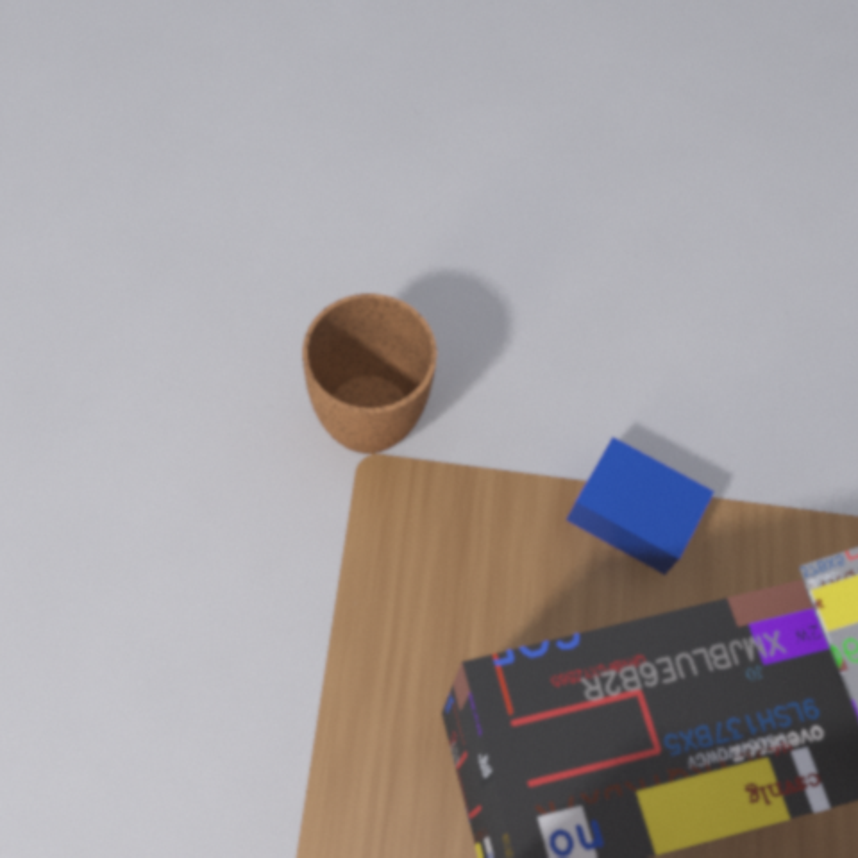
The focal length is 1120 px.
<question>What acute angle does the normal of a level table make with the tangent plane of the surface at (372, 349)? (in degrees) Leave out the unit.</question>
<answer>10</answer>
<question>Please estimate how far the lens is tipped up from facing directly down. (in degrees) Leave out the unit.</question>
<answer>24</answer>
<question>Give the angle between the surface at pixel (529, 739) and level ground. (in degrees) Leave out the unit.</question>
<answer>0</answer>
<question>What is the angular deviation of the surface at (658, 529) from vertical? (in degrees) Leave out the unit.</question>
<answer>90</answer>
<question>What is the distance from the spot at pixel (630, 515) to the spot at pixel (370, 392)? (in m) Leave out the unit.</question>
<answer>0.11</answer>
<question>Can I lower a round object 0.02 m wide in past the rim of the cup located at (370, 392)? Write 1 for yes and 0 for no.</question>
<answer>1</answer>
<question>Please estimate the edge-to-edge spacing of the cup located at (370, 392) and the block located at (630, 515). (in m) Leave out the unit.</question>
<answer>0.06</answer>
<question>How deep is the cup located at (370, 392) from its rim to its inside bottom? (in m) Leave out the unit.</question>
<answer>0.05</answer>
